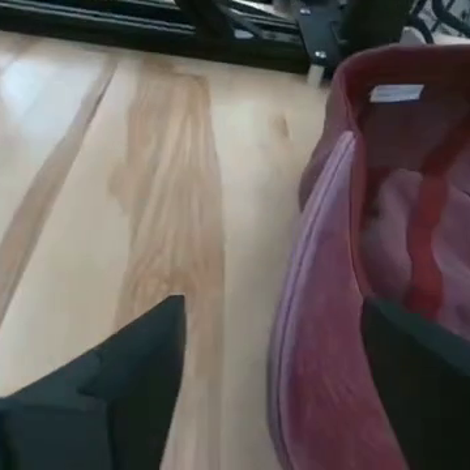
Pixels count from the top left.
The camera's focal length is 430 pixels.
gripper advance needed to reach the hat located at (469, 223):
119 mm
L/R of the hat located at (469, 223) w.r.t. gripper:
Right
